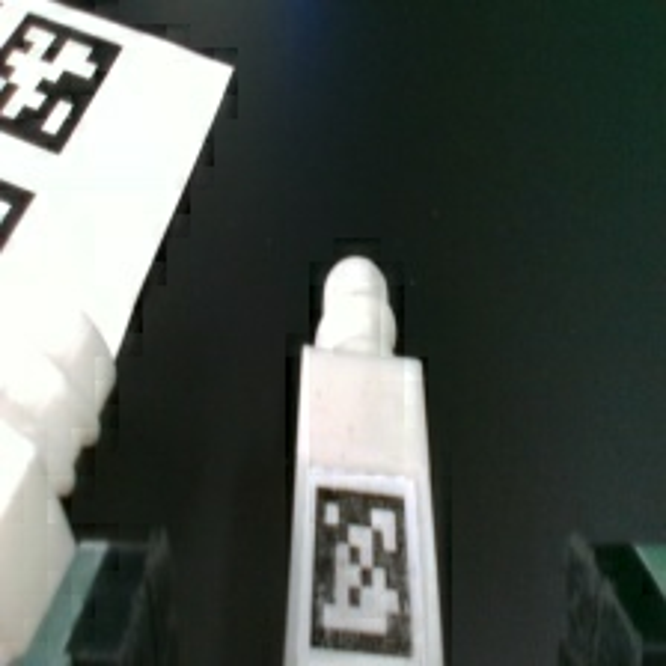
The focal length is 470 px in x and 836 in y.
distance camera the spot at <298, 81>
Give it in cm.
About 21.8cm.
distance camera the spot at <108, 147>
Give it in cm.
About 18.7cm.
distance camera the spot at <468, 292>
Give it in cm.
About 17.4cm.
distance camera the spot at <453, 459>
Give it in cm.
About 14.5cm.
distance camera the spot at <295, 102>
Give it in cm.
About 21.1cm.
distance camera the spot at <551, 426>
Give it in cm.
About 15.3cm.
